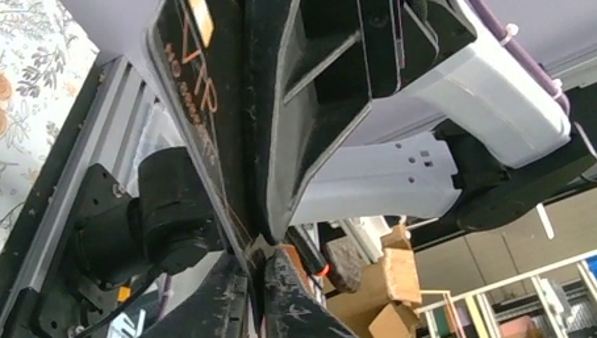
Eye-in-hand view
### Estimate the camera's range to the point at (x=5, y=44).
Around 51.0 cm.

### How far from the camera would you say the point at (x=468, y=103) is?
Around 38.7 cm.

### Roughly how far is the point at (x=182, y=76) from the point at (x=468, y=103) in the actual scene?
Around 32.2 cm.

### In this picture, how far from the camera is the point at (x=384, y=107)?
Around 76.7 cm.

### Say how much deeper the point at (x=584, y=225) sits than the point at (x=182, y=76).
Around 435.2 cm.

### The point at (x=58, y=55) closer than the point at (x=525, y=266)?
Yes.

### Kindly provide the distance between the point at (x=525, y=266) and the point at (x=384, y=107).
Around 408.5 cm.

